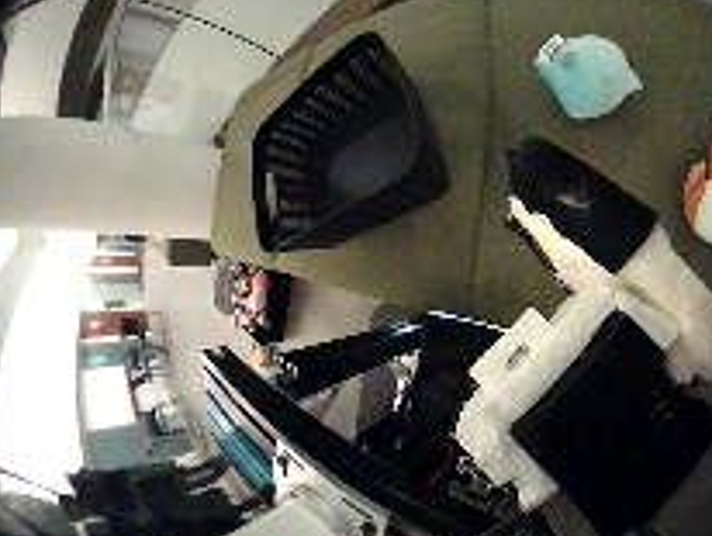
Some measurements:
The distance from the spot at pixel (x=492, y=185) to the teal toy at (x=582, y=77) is 20 cm.
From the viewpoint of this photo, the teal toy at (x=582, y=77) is 19 cm away.
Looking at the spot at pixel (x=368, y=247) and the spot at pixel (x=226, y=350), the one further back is the spot at pixel (x=368, y=247).
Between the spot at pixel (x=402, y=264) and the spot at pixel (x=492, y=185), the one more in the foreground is the spot at pixel (x=492, y=185).
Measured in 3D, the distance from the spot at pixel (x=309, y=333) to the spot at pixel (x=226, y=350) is 103 cm.
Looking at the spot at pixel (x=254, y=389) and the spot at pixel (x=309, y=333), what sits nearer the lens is the spot at pixel (x=254, y=389).
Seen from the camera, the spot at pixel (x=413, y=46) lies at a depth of 45 cm.
